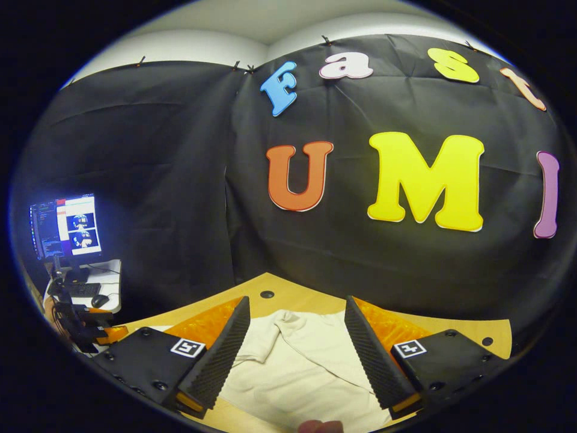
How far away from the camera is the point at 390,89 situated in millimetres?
450

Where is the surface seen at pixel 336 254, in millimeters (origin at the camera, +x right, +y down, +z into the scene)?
(169, 149, 648)

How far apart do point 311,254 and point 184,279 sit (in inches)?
29.19

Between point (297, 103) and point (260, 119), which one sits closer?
point (297, 103)

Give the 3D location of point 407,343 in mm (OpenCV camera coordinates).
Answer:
(59, 72, 62)

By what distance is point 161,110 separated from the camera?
2.354 feet

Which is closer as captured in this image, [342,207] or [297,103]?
[342,207]

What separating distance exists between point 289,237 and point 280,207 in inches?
5.86

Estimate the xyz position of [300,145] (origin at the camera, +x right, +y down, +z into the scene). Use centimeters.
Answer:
(4.6, -31.6, 71.2)

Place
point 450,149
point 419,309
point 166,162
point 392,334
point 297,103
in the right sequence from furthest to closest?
1. point 166,162
2. point 297,103
3. point 419,309
4. point 450,149
5. point 392,334

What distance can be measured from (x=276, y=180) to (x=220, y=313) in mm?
734

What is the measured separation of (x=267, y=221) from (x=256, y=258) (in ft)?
0.779

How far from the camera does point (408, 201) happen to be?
18.86 inches

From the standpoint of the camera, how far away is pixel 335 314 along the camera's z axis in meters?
0.541

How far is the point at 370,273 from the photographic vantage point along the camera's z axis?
0.567 metres

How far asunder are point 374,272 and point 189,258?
879 millimetres

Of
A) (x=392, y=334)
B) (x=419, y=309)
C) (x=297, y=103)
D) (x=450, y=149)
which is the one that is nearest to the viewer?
(x=392, y=334)

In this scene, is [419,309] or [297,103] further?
[297,103]

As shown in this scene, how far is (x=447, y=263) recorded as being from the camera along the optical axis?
0.402m

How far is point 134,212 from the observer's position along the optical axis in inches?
32.40

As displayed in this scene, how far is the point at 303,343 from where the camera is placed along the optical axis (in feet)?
1.365

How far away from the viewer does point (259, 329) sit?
0.481 m

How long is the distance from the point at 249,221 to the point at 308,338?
0.667 meters
